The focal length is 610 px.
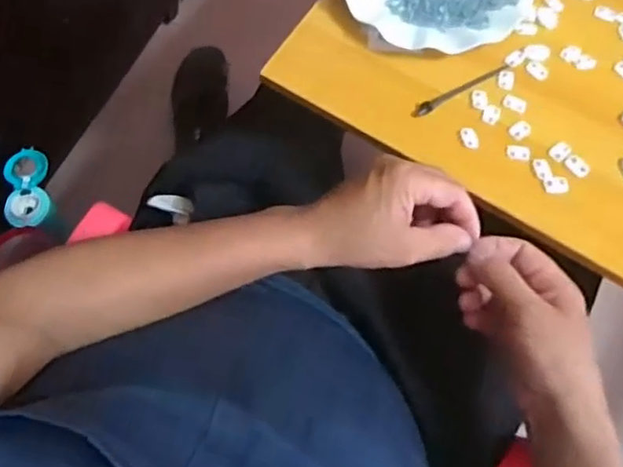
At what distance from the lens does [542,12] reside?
1.973ft

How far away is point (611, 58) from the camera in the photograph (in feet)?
1.943

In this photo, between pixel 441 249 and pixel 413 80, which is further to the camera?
pixel 413 80

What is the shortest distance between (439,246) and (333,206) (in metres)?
0.081

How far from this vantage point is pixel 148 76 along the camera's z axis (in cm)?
107.7

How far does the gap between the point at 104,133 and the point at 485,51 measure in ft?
2.235

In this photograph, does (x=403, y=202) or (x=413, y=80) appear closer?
(x=403, y=202)

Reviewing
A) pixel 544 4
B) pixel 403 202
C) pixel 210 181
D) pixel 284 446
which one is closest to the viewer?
pixel 284 446

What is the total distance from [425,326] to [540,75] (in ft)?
0.825

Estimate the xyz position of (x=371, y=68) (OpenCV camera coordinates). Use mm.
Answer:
(54, -156, 567)

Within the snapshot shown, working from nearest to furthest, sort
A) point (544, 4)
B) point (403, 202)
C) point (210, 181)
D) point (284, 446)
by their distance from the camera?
point (284, 446)
point (403, 202)
point (210, 181)
point (544, 4)

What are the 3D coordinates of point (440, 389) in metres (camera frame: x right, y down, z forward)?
(0.101, 0.125, 0.552)

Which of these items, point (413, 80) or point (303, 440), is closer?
point (303, 440)

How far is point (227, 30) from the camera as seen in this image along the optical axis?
1.209 metres

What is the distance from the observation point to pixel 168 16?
1063mm

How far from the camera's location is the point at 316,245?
1.460ft

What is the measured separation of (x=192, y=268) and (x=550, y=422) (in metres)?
0.253

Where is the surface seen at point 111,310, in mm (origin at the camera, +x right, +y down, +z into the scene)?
(-136, 51, 403)

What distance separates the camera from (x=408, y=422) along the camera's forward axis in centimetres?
45.8

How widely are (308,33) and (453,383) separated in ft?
1.108

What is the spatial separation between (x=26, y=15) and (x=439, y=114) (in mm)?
561

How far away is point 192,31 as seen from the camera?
45.61 inches

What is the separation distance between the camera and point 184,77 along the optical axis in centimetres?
105.5
